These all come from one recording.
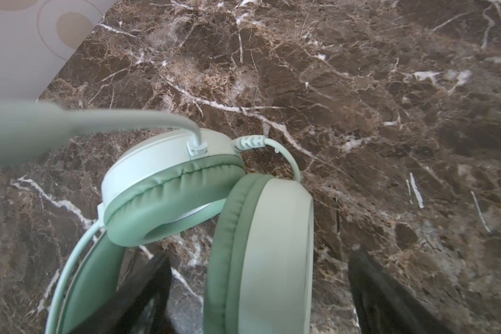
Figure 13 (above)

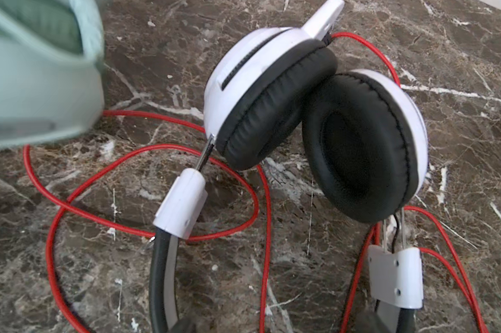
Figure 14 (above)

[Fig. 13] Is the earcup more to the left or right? left
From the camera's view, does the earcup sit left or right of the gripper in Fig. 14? right
